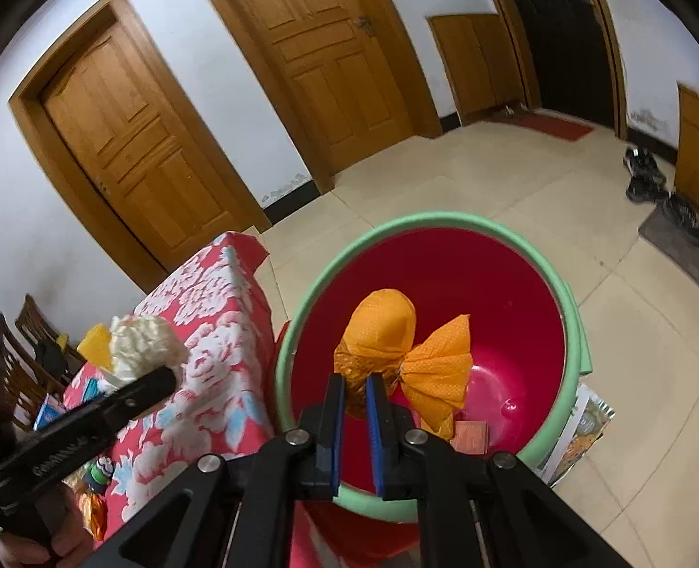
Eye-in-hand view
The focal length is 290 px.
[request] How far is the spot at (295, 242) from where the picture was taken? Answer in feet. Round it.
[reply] 5
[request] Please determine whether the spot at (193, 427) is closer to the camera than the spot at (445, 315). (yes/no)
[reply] yes
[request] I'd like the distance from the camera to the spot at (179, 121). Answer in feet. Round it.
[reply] 4
